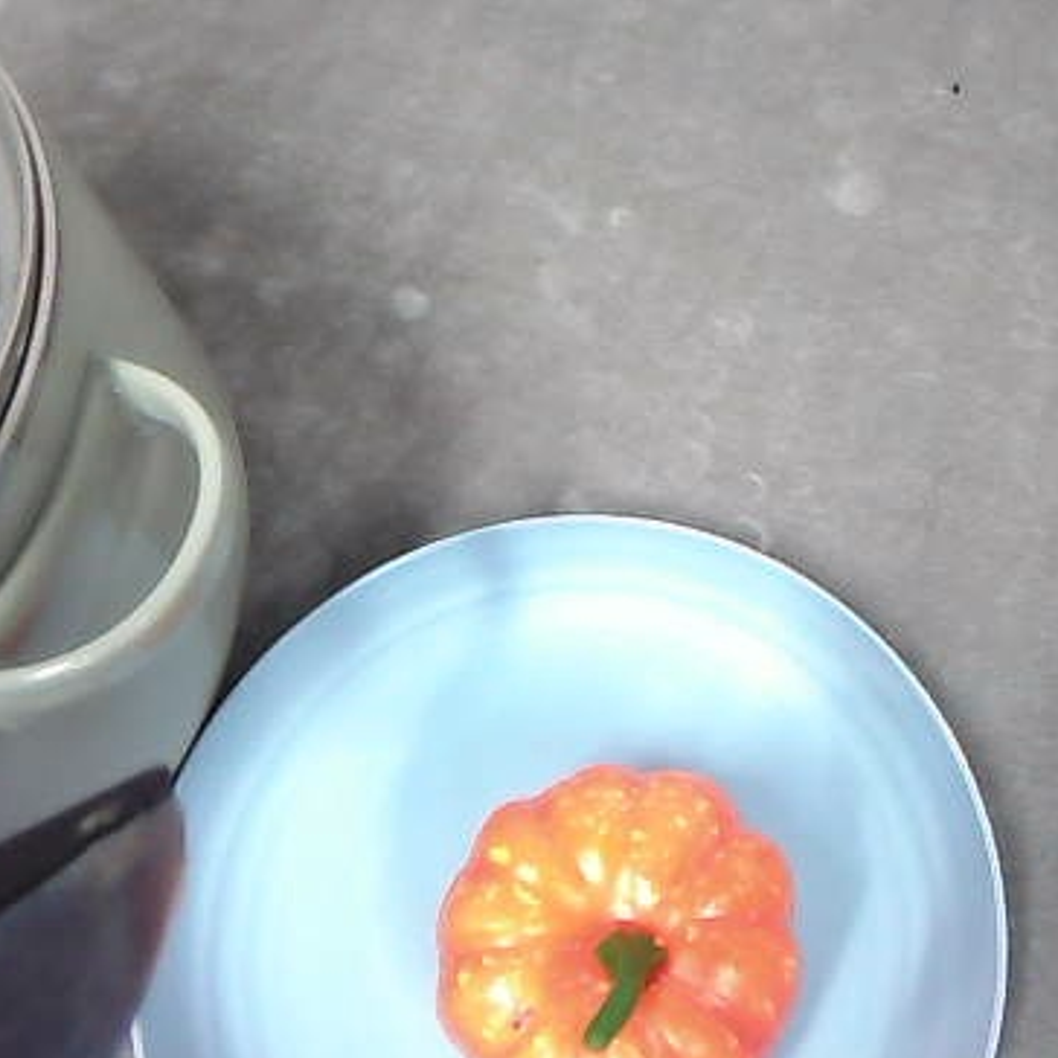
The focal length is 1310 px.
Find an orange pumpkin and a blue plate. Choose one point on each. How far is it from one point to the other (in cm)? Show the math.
Orange pumpkin: at (617, 946), depth ≈ 26.1 cm
Blue plate: at (521, 655), depth ≈ 34.9 cm
Difference across the image ≈ 5.8 cm
Depth difference = 34.9 - 26.1 = 8.8 cm
Straight-line distance = √(difference across the image² + depth difference²) = √(5.8² + 8.8²) = 10.5 cm
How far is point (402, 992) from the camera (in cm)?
31.5
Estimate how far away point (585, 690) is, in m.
0.346
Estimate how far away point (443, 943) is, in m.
0.271
